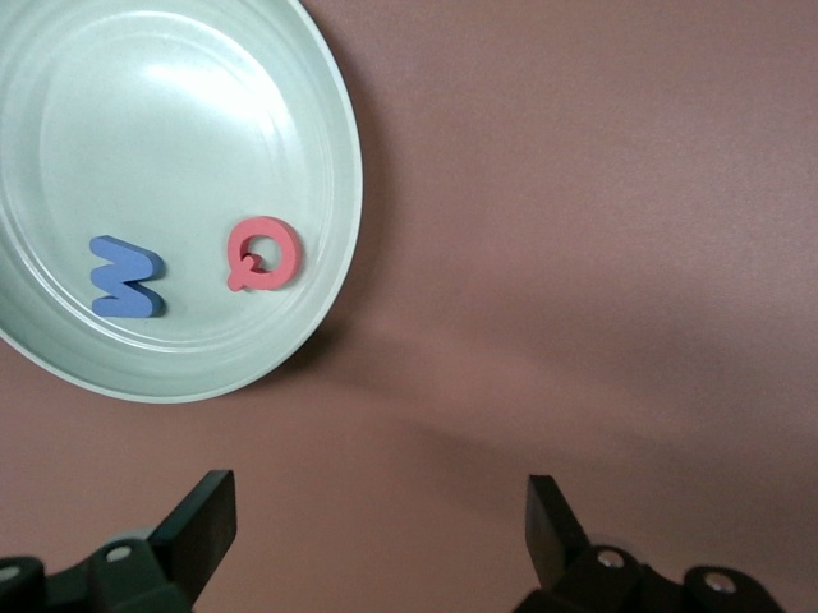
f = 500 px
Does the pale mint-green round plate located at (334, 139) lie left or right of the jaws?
left
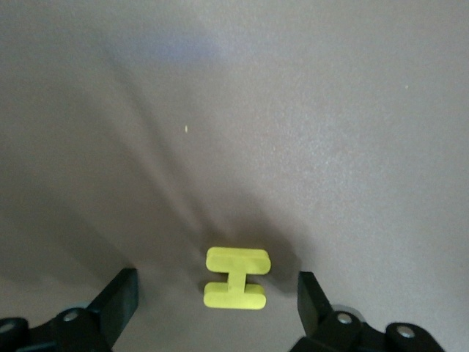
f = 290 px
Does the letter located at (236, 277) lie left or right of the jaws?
right
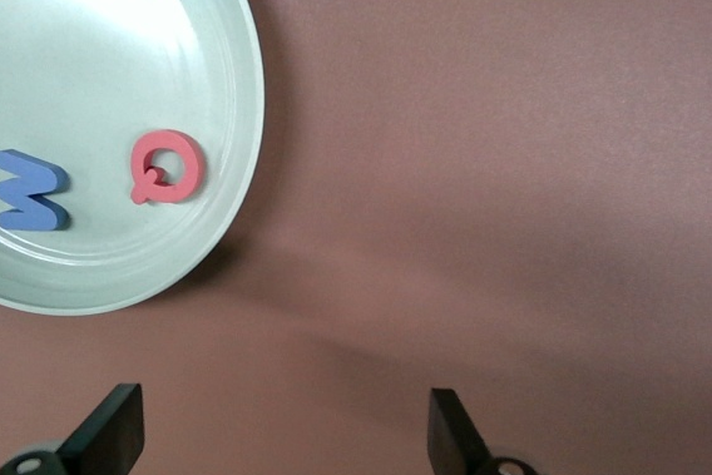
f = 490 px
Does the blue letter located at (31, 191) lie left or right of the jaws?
left
